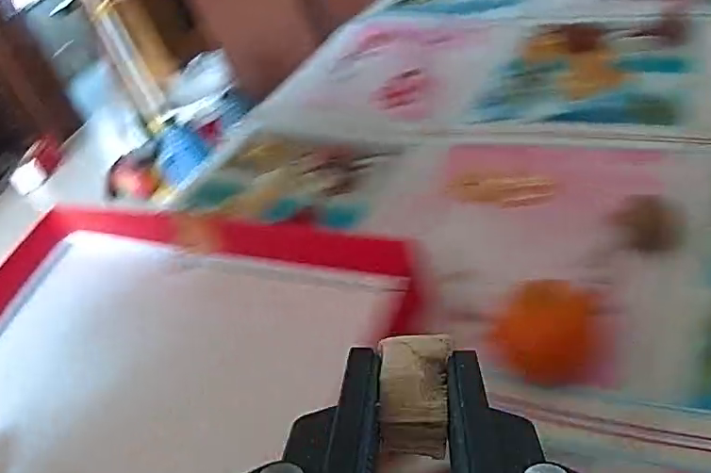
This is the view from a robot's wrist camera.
If this image were a map with north pointing up, which of the orange at [547, 333] or the small brown lumpy nut at [646, 221] would lie further north?
Options: the small brown lumpy nut | the orange

the small brown lumpy nut

Where should a robot be, right or left of the orange at [547, 333], to push it away from the side edge of the picture it's nearest?
Options: right | left

right

